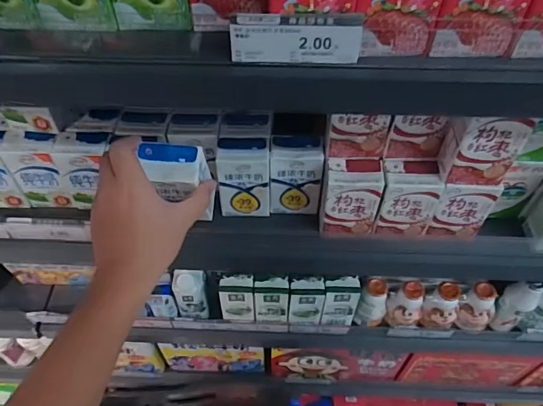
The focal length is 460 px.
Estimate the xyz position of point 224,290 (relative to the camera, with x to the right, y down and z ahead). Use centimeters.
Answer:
(-7.4, 13.9, 70.8)

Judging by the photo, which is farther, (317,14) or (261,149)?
(261,149)

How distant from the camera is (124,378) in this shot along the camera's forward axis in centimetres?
100.3

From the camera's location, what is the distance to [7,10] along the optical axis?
39.4cm

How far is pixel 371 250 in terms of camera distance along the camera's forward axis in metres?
0.769

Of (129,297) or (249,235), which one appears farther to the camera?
(249,235)

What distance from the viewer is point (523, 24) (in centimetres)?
35.6

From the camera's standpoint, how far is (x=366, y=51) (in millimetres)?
377

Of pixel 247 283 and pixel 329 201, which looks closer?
pixel 329 201

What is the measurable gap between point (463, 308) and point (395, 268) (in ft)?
0.408

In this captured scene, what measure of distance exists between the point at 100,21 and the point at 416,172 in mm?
363

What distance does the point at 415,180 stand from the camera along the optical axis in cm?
51.8

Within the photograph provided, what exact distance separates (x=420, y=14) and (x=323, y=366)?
75.8 centimetres

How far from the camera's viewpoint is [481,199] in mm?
527

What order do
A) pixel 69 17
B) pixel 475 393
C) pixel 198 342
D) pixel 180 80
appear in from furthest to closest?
pixel 475 393 > pixel 198 342 > pixel 180 80 > pixel 69 17

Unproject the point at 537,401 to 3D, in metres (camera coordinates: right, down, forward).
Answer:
(0.613, 0.461, 1.047)

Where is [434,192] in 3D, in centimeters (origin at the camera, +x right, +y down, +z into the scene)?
(18.5, -1.1, 52.3)

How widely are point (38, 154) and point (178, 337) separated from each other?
0.505 m

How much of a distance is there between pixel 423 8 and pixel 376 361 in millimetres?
725

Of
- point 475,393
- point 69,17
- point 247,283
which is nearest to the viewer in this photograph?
point 69,17

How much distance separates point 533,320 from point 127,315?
2.203 ft

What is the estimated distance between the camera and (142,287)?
1.294ft

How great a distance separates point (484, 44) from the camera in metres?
0.370
